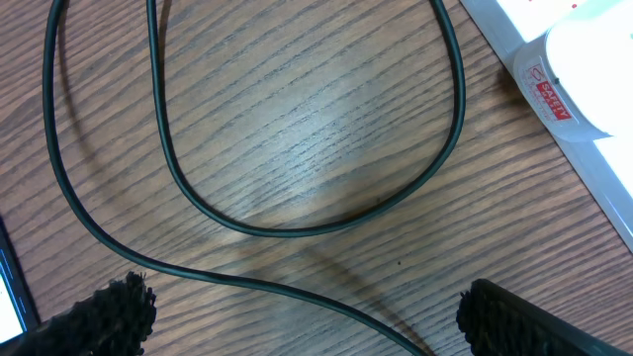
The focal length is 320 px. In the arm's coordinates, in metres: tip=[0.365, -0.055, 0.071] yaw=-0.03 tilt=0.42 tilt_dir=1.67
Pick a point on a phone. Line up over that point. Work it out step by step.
Phone: at (18, 314)
Where the gripper would land: (322, 238)
Error right in the image ≈ -0.172 m
Error up in the image ≈ -0.046 m
Image right, in the arm's axes = (cos(yaw), sin(yaw)) = (cos(-0.03), sin(-0.03)) = (1.000, -0.030)
Image up, in the arm's axes = (-sin(yaw), cos(yaw)) = (0.030, 1.000)
Move = error right × image right + error up × image up = -0.172 × (1.000, -0.030) + (-0.046) × (0.030, 1.000) = (-0.173, -0.041) m
Goal = tip + move = (0.365, -0.055) + (-0.173, -0.041) = (0.192, -0.096) m
Distance to move = √((-0.173)² + (-0.041)²) = 0.178 m
Already lined up (within 0.02 m)? 0.178 ≥ 0.02, so no
